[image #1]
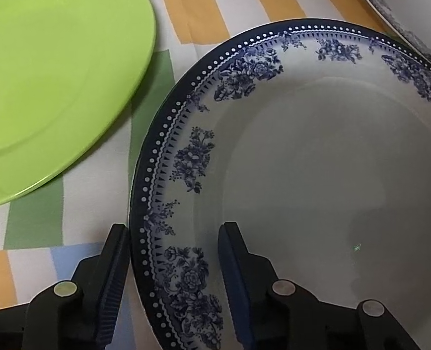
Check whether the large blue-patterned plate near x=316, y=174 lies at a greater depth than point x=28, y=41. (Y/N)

N

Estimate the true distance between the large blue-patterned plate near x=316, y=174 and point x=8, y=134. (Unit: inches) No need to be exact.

Estimated: 7 inches.

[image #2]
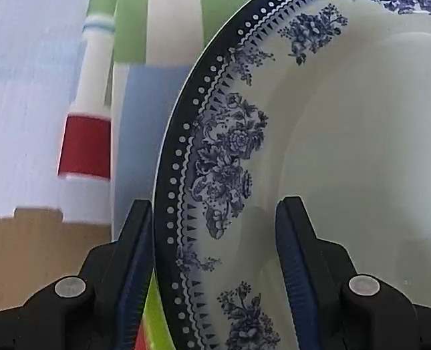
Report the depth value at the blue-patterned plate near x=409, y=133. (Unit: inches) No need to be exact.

Looks like 6 inches.

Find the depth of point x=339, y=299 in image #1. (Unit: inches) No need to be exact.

Looks like 5 inches.

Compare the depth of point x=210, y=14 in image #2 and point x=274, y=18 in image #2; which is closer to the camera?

Point x=274, y=18 in image #2 is nearer the lens.

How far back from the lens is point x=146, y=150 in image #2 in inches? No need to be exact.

Looks like 8 inches.

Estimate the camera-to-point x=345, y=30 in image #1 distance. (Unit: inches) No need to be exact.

Roughly 6 inches.

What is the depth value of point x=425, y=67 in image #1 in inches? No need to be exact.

I'd say 6 inches.

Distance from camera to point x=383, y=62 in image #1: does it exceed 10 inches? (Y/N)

N

